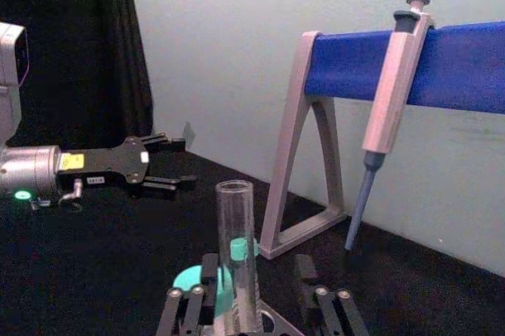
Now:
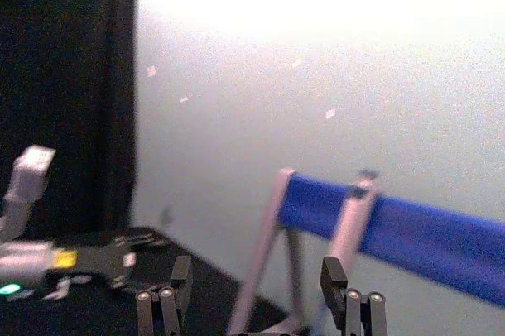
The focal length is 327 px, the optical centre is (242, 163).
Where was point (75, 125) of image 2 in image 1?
[76, 48]
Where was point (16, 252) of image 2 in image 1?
[19, 156]
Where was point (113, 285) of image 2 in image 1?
[129, 181]
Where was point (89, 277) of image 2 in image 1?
[104, 177]
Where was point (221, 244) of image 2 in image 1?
[246, 149]
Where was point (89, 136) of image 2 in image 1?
[94, 59]
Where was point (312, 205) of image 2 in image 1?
[344, 66]
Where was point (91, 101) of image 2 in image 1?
[87, 19]
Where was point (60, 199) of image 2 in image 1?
[77, 128]
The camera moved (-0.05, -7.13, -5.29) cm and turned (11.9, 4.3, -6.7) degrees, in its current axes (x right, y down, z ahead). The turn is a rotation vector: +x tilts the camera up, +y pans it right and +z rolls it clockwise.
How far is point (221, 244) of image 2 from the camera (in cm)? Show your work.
Match in image 1: (246, 149)
Lens distortion: small
Corrected for the turn = (246, 149) rotated by (-11.9, -4.3, 6.7) degrees = (219, 216)
Parallax in y = 216 - 244 = -28 px
Pixels from centre = 216 - 163 = 53 px
Depth = (focal length × move down - pixels from centre × move ahead) / parallax = (327 × (-7.13) - 53 × (-5.29)) / (-28) = (-2331.51 - (-280.37)) / (-28) = -2051.14 / (-28) = 73.3 cm
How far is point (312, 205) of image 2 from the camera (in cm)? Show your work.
Match in image 1: (344, 66)
Lens distortion: small
Corrected for the turn = (344, 66) rotated by (-11.9, -4.3, 6.7) degrees = (321, 148)
Parallax in y = 148 - 205 = -57 px
Pixels from centre = 148 - 163 = -15 px
Depth = (focal length × move down - pixels from centre × move ahead) / parallax = (327 × (-7.13) - (-15) × (-5.29)) / (-57) = (-2331.51 - 79.35) / (-57) = -2410.86 / (-57) = 42.3 cm
